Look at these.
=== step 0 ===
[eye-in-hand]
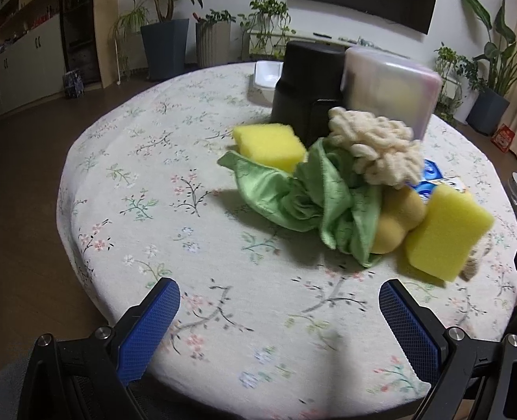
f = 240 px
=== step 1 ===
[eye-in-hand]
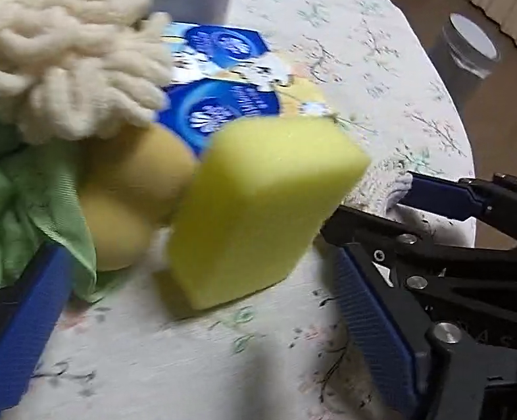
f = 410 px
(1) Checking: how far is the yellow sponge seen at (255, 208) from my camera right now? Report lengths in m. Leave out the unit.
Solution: 0.126
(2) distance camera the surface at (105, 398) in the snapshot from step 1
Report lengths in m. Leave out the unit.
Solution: 0.136
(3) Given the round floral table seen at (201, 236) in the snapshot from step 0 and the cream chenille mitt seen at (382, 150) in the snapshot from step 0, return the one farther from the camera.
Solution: round floral table
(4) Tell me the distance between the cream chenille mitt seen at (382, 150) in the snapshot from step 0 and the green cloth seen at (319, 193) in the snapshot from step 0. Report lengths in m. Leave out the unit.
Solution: 0.050
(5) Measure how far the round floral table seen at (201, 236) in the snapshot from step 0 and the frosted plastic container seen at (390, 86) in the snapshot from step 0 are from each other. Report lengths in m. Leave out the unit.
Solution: 0.233
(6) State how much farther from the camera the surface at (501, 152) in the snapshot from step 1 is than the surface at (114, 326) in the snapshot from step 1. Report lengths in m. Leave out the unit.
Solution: 1.229
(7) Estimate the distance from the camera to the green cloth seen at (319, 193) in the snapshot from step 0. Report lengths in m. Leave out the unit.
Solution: 0.155
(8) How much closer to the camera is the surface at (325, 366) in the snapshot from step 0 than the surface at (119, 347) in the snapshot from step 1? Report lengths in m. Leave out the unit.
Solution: 0.025
